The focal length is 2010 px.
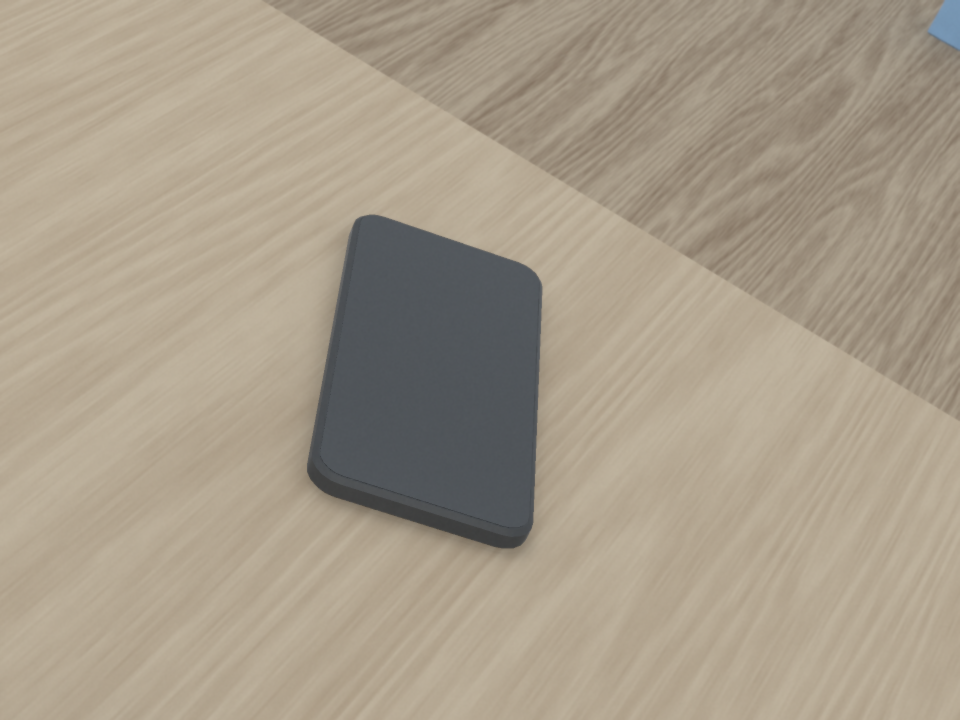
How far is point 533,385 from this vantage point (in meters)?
0.644

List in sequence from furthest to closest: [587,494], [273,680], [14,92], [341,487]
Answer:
[14,92] > [587,494] > [341,487] > [273,680]

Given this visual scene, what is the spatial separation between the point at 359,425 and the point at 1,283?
0.378ft

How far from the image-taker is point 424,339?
0.642 m

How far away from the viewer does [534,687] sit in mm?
551

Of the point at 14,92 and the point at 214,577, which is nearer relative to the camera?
the point at 214,577

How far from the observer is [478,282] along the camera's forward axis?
67.8 centimetres

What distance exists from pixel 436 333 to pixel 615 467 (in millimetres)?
72

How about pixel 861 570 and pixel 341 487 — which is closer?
pixel 341 487

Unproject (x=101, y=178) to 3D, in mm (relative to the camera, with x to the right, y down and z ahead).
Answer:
(-124, -60, 661)

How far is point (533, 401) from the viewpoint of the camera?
2.092 ft

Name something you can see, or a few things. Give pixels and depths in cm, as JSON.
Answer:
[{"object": "phone", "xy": [432, 384], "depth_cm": 62.6}]

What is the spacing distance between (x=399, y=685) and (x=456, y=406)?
0.375 ft

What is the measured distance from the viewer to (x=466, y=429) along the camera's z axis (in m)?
0.614

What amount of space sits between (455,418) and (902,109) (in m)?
2.588

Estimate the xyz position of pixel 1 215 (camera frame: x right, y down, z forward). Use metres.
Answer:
(-0.149, -0.045, 0.626)

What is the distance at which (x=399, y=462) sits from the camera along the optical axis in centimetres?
59.1

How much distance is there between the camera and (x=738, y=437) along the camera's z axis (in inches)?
26.70
